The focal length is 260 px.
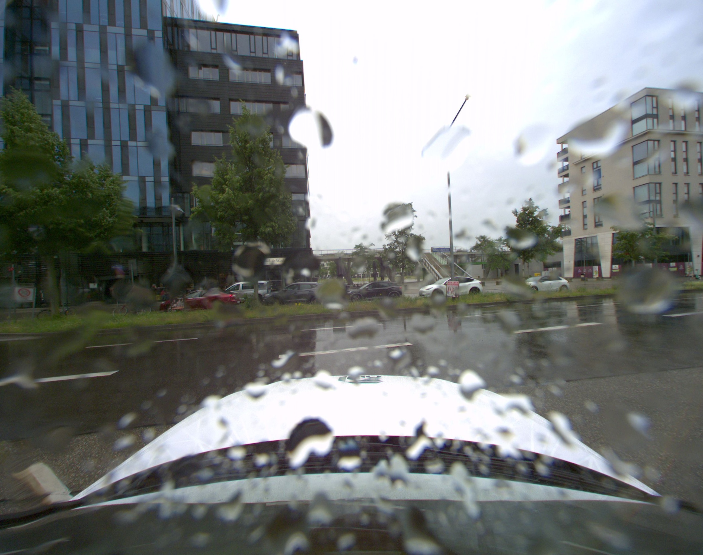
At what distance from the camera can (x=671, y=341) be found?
536cm

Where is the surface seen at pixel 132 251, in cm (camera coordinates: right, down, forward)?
(-1977, -215, 2321)

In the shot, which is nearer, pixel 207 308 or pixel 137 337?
pixel 137 337

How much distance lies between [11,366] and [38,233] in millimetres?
6207

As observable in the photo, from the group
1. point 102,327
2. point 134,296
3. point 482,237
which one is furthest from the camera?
point 482,237

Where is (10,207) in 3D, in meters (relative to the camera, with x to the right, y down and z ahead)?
(-15.25, -2.96, 11.60)

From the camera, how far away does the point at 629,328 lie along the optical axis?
6.79 m

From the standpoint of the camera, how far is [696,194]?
3603cm

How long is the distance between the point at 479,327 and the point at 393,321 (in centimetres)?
528

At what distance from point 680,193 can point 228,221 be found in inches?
2193

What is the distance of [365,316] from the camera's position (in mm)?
12364

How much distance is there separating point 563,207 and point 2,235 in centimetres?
6573

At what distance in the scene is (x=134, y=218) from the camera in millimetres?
16733

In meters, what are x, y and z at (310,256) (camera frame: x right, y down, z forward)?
(-5.05, -2.08, 28.71)

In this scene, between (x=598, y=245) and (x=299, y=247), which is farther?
(x=598, y=245)

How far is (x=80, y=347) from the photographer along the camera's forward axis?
10.5 meters

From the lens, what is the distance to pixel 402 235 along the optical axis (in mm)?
16372

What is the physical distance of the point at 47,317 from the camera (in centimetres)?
1329

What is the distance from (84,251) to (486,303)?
2081cm

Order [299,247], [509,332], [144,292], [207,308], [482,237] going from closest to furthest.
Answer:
[509,332] → [207,308] → [144,292] → [299,247] → [482,237]

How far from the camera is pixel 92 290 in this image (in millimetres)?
25784

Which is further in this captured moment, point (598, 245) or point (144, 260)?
point (598, 245)

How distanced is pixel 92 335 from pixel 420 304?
46.0ft
